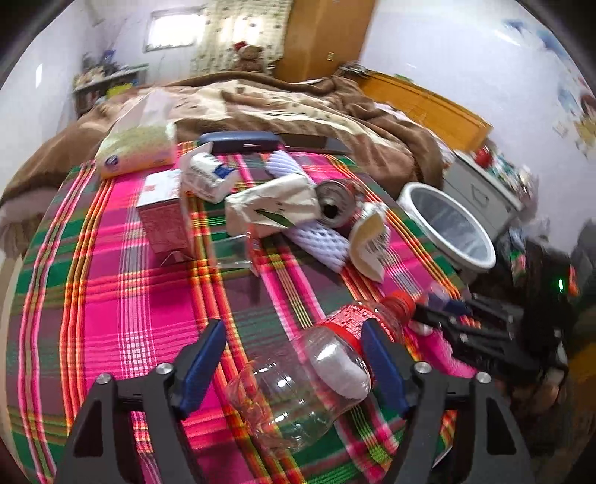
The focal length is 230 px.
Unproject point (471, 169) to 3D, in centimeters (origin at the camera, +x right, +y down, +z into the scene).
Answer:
(76.7, -40.2, 72.1)

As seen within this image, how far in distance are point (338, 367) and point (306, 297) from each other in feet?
0.344

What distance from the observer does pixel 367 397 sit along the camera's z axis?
152 millimetres

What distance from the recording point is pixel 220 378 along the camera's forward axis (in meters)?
0.144

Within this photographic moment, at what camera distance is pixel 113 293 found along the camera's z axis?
0.523ft

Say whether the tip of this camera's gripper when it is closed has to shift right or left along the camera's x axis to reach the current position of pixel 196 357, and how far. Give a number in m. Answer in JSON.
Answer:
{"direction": "left", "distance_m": 0.039}

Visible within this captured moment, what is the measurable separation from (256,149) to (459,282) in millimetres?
398

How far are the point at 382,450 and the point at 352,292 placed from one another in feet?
0.494

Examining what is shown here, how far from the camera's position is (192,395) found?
66 millimetres

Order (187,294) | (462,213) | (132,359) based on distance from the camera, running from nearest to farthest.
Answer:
(132,359)
(187,294)
(462,213)

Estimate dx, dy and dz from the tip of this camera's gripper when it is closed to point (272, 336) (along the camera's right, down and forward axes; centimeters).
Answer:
(-1.8, 2.4, 4.4)

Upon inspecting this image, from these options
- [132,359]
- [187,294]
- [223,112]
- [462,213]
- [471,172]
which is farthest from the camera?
[471,172]

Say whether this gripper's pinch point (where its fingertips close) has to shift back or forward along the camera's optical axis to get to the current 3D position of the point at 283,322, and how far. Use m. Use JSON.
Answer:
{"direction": "forward", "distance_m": 0.054}

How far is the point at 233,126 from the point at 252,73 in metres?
1.113

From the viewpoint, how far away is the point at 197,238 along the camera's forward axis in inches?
8.79

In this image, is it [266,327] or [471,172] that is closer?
[266,327]

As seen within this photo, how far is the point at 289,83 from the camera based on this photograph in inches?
48.09

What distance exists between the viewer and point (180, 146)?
34.8 cm

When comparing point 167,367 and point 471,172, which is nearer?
point 167,367

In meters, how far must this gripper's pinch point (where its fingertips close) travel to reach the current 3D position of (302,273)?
0.095

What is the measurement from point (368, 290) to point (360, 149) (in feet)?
2.180

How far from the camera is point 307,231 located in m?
0.230

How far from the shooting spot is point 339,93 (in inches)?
47.72

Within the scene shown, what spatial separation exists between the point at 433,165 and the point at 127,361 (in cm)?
110.0

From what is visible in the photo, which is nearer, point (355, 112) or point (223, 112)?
point (223, 112)

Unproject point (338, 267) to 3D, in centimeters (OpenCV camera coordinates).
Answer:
(4.2, 0.6, 22.3)

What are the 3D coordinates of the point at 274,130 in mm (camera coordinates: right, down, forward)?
(-59, -362, 559)
